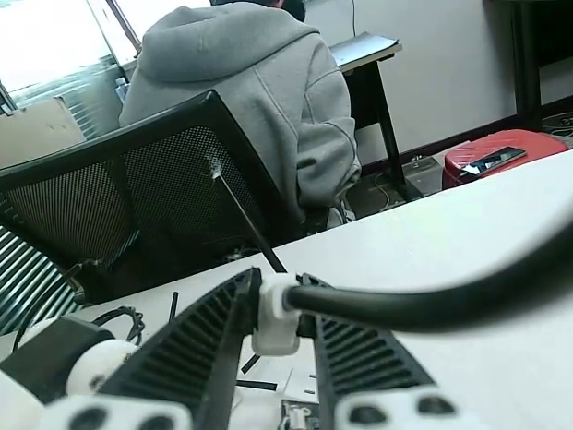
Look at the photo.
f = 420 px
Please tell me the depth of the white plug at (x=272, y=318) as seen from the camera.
~11.7 centimeters
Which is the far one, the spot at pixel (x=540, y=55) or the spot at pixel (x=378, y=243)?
the spot at pixel (x=540, y=55)
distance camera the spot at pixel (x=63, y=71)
~122.5 centimeters
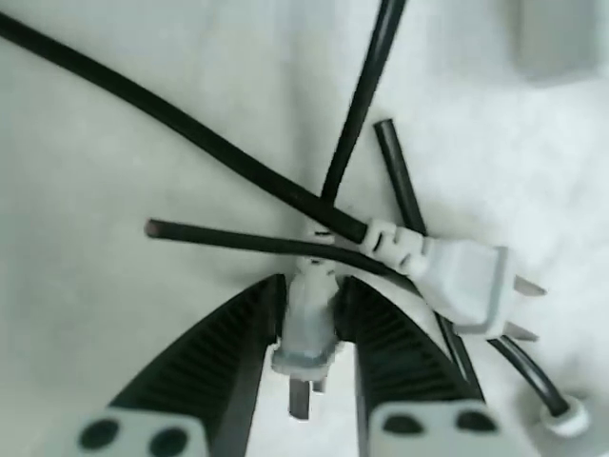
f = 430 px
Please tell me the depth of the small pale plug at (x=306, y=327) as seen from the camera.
~11.3 centimeters
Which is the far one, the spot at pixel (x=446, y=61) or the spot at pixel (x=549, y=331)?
the spot at pixel (x=549, y=331)
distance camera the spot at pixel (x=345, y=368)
~13.9 centimeters
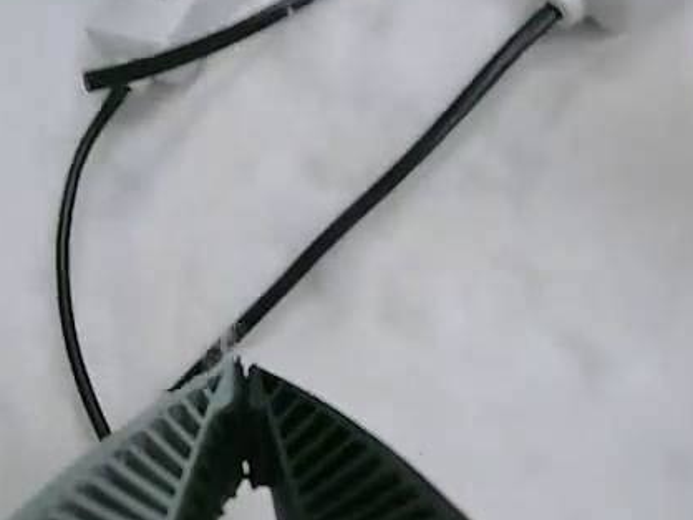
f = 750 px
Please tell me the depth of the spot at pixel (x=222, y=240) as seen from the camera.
~16.4 centimeters
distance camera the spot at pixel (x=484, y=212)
~15.8 centimeters
